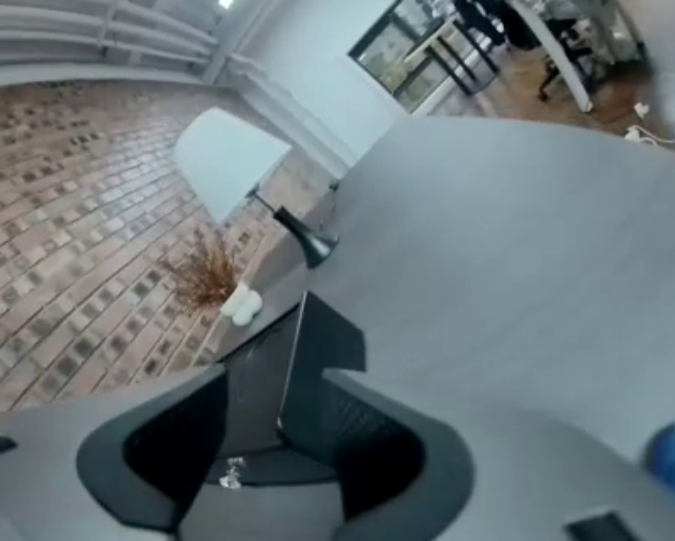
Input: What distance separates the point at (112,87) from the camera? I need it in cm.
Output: 100.6
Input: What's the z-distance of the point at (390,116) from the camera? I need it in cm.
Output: 301.7
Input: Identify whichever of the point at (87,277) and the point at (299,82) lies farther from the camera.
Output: point at (299,82)
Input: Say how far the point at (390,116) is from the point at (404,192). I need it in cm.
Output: 321.5
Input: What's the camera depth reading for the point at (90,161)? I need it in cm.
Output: 68.7
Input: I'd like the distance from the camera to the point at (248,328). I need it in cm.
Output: 60.4
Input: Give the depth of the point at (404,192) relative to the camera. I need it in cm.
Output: 43.7
